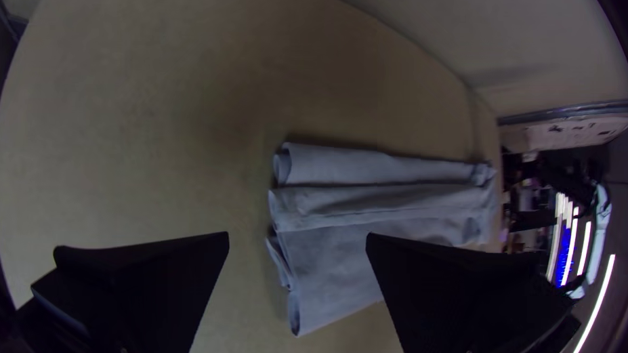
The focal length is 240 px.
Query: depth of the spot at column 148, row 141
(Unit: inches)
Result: I'd estimate 5.5 inches.
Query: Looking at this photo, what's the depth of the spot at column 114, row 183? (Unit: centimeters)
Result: Approximately 12.4 centimeters.
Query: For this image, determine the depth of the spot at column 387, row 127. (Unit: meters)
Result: About 0.286 meters from the camera.
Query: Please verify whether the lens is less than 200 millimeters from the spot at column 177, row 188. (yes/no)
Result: Yes.
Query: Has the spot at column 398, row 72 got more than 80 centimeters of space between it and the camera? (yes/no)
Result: No.
